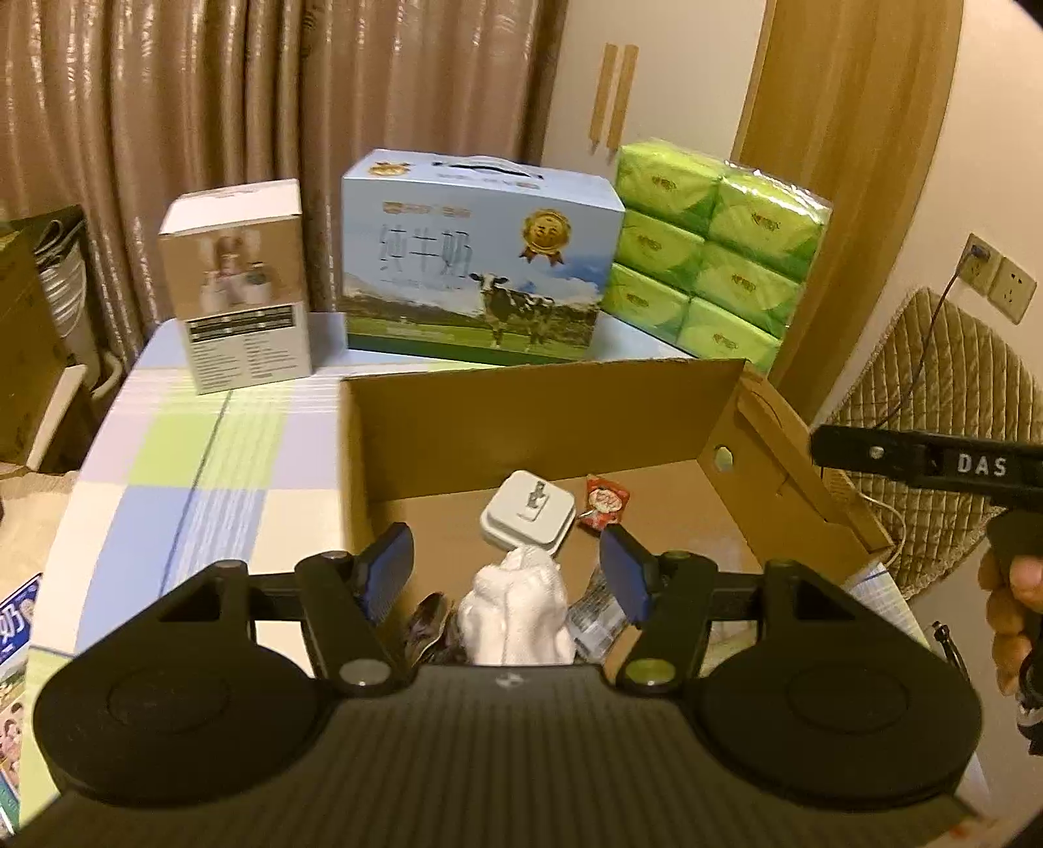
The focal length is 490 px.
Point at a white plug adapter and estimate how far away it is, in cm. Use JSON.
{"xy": [528, 513], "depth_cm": 36.1}
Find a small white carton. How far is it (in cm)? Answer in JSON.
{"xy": [242, 294], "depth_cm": 39.1}
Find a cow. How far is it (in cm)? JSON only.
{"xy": [502, 303], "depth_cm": 49.3}
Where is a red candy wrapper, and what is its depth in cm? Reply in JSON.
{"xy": [603, 506], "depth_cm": 39.3}
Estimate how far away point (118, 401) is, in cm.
40.8
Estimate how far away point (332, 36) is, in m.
0.875
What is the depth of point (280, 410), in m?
0.444
